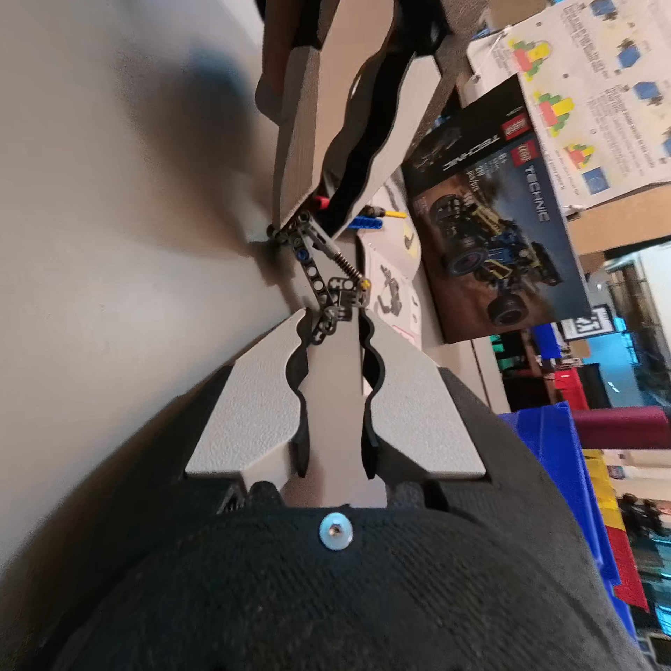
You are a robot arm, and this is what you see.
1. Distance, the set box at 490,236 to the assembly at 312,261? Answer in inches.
About 10.1 inches.
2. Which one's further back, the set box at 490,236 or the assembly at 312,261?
The set box.
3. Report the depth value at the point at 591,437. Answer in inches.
About 16.9 inches.
